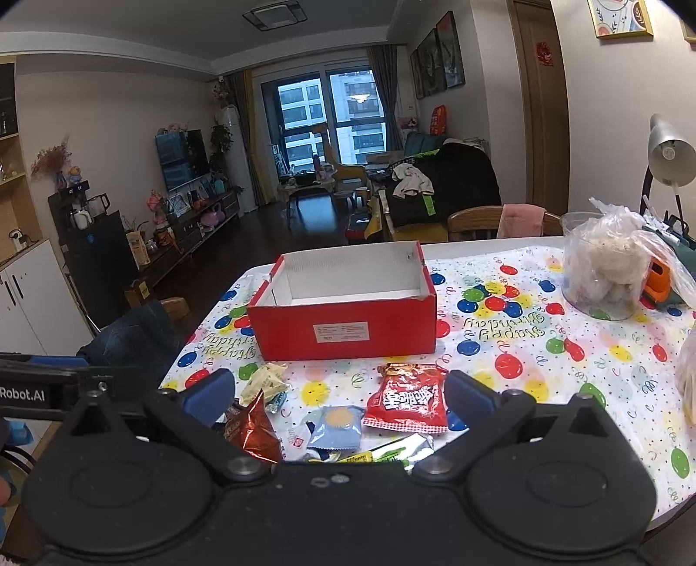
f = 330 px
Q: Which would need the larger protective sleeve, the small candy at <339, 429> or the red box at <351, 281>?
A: The red box
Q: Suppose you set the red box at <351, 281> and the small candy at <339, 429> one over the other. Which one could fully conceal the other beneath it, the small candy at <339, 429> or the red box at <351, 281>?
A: The red box
